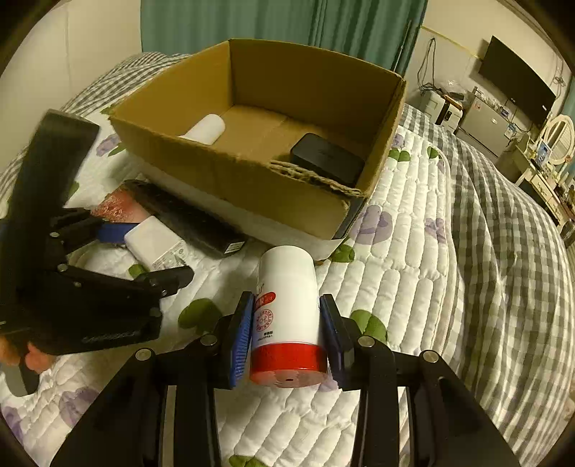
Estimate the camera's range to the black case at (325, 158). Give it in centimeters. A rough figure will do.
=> 19
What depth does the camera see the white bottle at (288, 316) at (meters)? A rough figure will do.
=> 0.09
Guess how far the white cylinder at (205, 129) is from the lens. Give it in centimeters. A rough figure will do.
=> 22
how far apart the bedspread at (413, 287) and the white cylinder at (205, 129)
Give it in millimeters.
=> 264
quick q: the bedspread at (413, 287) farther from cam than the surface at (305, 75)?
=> No
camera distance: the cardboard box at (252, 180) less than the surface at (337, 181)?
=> Yes
